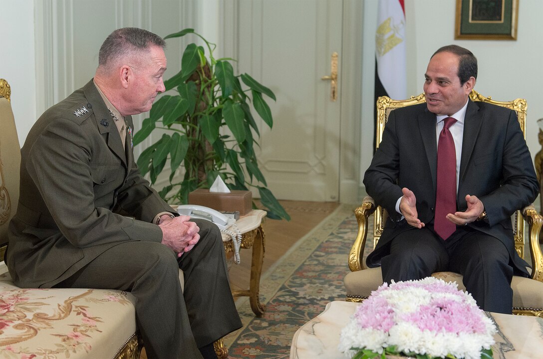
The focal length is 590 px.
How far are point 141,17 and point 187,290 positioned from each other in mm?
3010

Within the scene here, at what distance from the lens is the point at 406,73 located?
17.1 feet

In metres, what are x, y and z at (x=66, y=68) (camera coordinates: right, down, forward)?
(-1.22, -0.66, 3.51)

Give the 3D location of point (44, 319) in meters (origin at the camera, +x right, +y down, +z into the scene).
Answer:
(-0.62, 0.38, 1.60)

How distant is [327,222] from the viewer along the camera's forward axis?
16.7ft

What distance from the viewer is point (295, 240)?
4523mm

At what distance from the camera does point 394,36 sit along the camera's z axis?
505 cm

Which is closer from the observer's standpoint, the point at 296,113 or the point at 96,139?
the point at 96,139

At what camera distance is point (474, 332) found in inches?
51.6

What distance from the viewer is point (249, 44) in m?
5.93

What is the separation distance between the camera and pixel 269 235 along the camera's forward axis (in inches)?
184

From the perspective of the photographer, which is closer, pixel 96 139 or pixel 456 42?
pixel 96 139

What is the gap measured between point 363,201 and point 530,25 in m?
3.39

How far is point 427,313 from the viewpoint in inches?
52.3

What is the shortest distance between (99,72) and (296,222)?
3.24 metres

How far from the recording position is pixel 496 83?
5.18 metres

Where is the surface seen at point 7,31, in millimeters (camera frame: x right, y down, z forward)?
(-1300, -728, 2906)

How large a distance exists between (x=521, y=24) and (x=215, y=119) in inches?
123

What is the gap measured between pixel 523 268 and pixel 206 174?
1.95 meters

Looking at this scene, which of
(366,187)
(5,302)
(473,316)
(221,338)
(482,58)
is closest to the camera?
(473,316)

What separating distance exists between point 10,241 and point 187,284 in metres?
0.63

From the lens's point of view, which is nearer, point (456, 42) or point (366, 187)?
point (366, 187)

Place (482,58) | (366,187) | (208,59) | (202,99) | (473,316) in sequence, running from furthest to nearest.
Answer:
(208,59) → (482,58) → (202,99) → (366,187) → (473,316)
